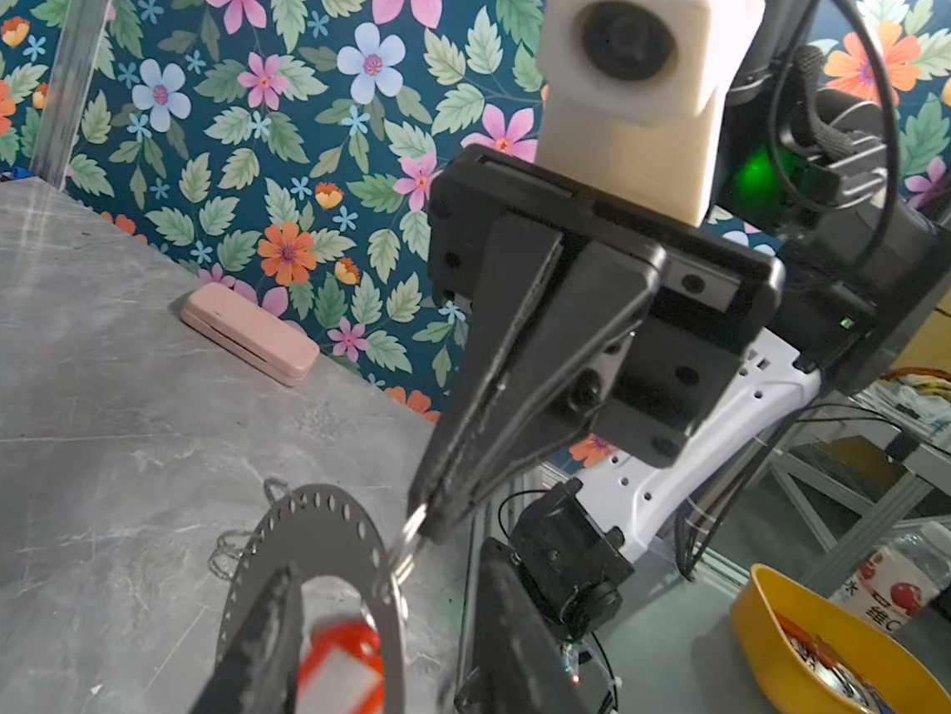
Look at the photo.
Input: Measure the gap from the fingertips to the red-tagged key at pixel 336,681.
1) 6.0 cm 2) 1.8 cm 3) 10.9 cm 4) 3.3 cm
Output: 2)
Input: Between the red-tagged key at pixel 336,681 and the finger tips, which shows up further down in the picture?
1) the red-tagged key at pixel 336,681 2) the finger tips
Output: 1)
